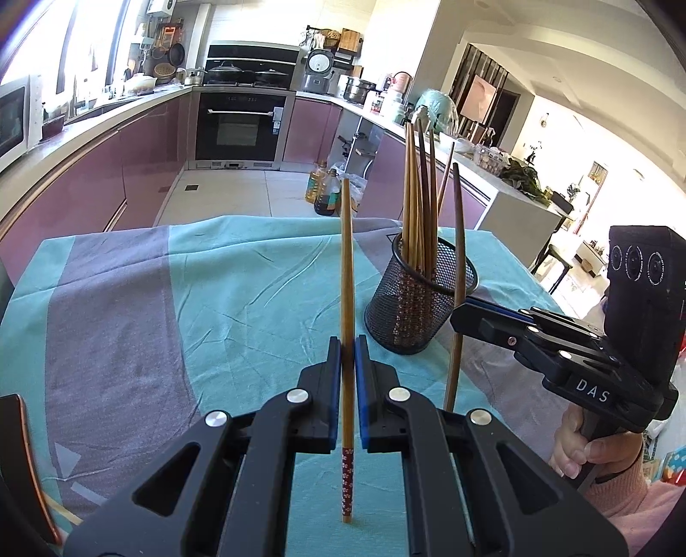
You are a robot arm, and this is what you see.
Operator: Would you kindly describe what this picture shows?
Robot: A black gripper holds a wooden chopstick upright over a striped cloth, beside a mesh holder of chopsticks and a second hand-held gripper, with a kitchen with purple cabinets behind.
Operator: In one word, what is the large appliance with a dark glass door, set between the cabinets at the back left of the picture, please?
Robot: Oven
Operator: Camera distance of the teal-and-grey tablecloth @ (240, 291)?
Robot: 23.6 centimeters.
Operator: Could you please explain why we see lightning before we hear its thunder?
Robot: Light travels much faster through air than sound does.
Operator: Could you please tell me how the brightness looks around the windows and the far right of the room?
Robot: Very bright and overexposed
